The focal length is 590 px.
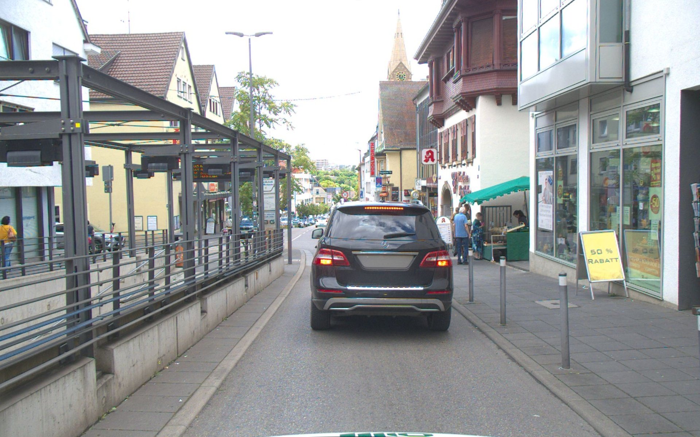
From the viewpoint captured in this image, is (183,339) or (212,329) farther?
(212,329)

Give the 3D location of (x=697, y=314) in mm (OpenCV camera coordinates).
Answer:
(4812, 1331, 8286)

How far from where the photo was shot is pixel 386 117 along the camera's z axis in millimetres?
58729

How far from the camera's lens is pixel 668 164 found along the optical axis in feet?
29.5

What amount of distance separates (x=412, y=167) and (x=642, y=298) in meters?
47.5

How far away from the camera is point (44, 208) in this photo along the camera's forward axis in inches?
895

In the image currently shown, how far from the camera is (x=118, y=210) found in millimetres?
37813

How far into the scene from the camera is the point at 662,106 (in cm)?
908

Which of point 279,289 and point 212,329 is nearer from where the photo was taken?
point 212,329

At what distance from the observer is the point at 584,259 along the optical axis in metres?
10.7

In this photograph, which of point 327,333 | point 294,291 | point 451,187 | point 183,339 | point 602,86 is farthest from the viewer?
point 451,187

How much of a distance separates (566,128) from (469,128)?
414 inches

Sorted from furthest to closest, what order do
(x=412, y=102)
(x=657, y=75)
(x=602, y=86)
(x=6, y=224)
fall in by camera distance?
(x=412, y=102) → (x=6, y=224) → (x=602, y=86) → (x=657, y=75)

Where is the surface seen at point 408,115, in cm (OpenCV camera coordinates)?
(527, -948, 5906)

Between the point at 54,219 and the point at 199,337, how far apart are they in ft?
73.5

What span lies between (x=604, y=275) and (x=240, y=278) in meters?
6.30

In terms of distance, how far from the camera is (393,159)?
187ft

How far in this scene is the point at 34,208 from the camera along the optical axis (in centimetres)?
2226

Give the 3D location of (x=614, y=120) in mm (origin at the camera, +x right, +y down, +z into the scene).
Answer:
(4773, -1660, 10835)

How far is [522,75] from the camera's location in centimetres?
1398

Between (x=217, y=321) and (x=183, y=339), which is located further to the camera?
(x=217, y=321)

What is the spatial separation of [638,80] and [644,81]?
0.20 m

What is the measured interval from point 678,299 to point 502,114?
520 inches
